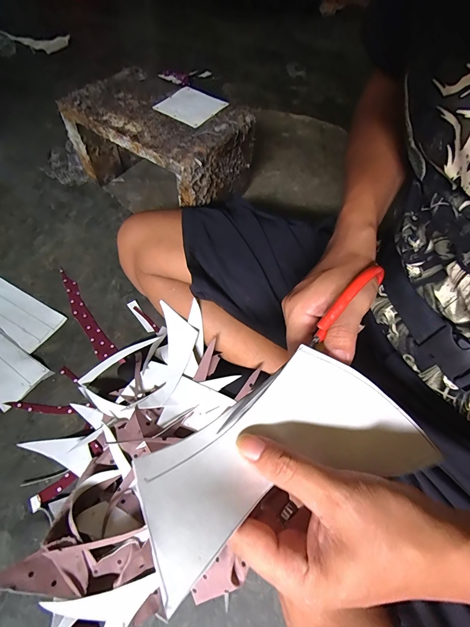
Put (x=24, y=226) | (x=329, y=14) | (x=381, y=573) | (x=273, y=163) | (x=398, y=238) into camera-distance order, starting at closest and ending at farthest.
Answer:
(x=381, y=573)
(x=398, y=238)
(x=24, y=226)
(x=273, y=163)
(x=329, y=14)

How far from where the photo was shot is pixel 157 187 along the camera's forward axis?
71.9 centimetres

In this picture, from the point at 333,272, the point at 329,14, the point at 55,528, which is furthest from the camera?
the point at 329,14

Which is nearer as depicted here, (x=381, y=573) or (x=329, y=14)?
(x=381, y=573)

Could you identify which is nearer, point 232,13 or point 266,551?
point 266,551

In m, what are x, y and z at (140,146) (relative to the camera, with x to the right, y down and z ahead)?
(-0.157, -0.278, 0.521)

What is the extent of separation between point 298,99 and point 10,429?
1093 millimetres

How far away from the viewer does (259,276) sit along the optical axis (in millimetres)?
420

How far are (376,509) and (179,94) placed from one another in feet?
2.329

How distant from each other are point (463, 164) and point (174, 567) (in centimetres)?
31.0

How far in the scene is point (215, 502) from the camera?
183 mm

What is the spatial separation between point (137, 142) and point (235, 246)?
271mm

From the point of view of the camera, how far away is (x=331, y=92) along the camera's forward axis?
3.214ft

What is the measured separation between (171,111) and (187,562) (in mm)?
653

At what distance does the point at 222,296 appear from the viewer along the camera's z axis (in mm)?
419

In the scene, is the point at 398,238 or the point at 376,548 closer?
the point at 376,548

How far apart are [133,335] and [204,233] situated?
8.72 inches

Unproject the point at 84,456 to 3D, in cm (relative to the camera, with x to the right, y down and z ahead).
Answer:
(-20.1, 19.1, 41.7)

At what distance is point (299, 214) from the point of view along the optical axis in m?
0.704

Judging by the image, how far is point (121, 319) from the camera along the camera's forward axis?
1.783 feet

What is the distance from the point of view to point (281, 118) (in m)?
0.895

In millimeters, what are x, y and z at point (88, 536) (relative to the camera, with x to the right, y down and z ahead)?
(-167, 254, 355)

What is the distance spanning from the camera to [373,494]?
0.171 m
